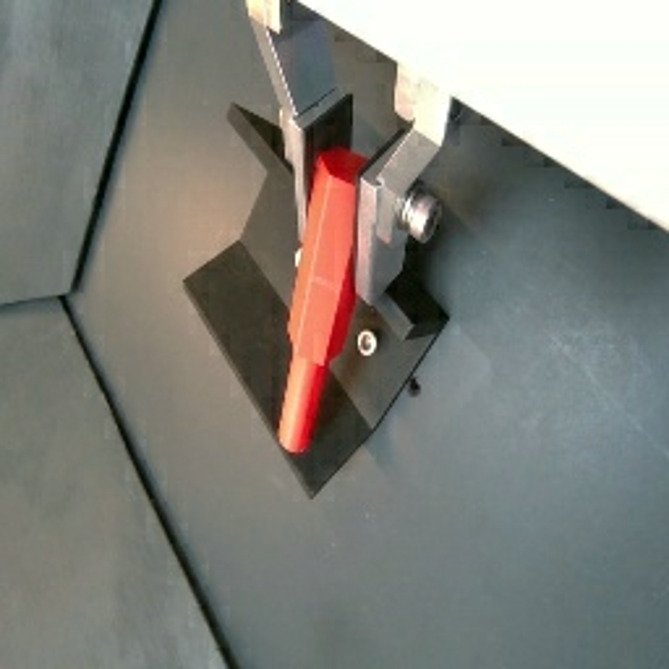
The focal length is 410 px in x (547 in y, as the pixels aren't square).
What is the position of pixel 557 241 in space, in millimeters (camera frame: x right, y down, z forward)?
(94, -28, 166)

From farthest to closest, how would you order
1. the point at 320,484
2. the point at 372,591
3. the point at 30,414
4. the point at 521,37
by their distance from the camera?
the point at 30,414 → the point at 372,591 → the point at 320,484 → the point at 521,37

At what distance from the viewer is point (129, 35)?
0.953 ft

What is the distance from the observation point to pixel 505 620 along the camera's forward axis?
18.4cm

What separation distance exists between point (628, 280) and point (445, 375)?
0.077 m

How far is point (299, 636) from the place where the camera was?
0.250 meters

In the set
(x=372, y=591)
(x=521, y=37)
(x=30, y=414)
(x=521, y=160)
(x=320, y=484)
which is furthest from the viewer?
(x=30, y=414)

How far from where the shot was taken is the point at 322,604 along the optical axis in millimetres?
239

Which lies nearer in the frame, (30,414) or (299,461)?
(299,461)

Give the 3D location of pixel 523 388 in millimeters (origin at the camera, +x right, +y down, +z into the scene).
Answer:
(85, 18, 175)

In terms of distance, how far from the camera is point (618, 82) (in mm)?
52

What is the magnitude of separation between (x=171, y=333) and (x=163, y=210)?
68 millimetres

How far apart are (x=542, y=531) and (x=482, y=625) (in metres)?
0.046

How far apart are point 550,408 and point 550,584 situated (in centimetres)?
5.7

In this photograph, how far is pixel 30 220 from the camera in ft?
1.110

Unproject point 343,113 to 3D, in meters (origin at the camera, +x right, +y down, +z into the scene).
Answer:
(0.006, -0.057, 0.140)

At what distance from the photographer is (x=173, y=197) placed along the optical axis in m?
0.293

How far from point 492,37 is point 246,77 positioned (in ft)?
0.722

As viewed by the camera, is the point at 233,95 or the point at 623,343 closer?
the point at 623,343

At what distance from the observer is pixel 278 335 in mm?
225

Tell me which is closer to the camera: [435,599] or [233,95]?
[435,599]

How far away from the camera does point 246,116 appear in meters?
0.192

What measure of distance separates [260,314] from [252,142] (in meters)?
0.072
